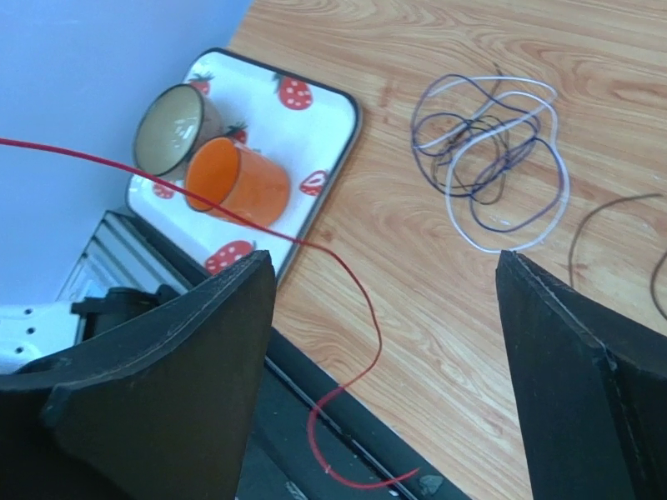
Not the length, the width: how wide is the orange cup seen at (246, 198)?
About 6.9 centimetres
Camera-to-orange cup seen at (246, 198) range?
About 57.6 centimetres
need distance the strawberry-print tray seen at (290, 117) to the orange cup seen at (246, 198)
About 14.0 centimetres
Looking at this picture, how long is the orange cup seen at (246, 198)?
About 11.8 centimetres
